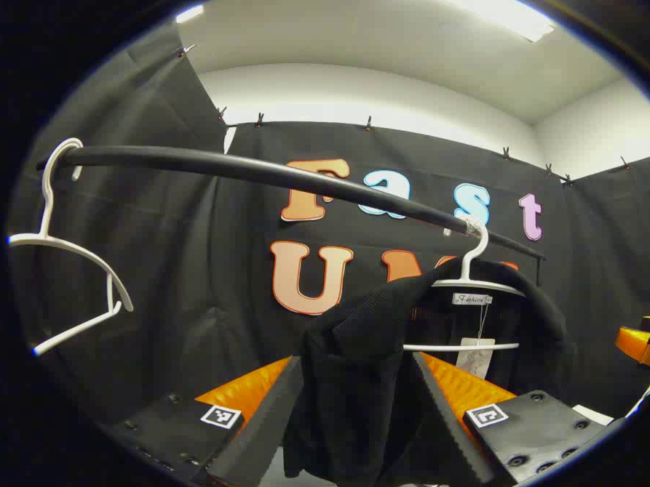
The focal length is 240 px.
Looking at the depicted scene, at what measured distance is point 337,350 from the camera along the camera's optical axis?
0.27m

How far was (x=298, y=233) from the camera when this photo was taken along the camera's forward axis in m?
0.93

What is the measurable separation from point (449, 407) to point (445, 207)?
0.96 meters

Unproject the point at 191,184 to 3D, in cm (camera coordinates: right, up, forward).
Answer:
(-54.3, 26.7, 79.5)

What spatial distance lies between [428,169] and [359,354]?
3.142 feet

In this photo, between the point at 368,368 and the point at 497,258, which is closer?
the point at 368,368

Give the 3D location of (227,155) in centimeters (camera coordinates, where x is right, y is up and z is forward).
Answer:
(-7.5, 7.4, 15.3)

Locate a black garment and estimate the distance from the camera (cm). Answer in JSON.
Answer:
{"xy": [365, 365], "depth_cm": 23.6}

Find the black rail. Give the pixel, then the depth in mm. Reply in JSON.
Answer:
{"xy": [270, 173], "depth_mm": 165}

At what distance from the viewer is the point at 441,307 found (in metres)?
0.26

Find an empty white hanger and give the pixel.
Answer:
(66, 242)

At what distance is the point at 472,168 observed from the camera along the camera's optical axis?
881mm

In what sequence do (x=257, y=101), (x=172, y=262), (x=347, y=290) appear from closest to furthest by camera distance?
(x=172, y=262)
(x=347, y=290)
(x=257, y=101)

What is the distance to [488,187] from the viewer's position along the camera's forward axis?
84.7 cm

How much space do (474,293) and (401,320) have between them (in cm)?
10.8

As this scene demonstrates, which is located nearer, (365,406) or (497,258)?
(365,406)

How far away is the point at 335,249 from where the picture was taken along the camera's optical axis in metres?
0.90

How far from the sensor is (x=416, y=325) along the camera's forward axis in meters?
0.26

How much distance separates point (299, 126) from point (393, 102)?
74.6cm

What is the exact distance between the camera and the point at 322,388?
25.1 centimetres
